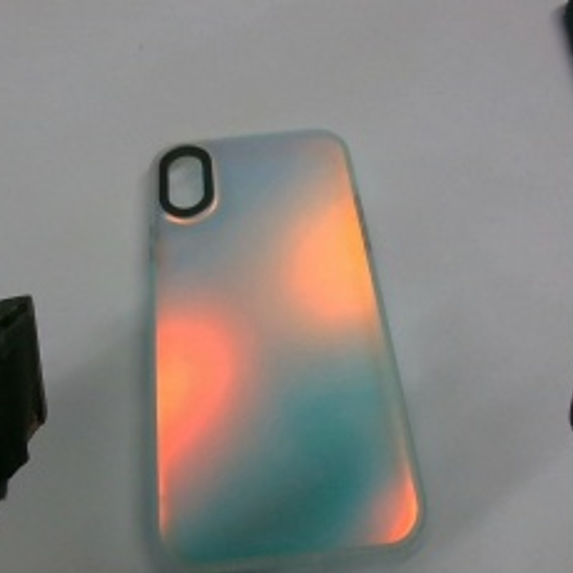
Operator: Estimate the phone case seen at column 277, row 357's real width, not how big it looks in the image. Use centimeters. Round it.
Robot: 8
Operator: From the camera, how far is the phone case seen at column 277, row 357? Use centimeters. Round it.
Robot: 16
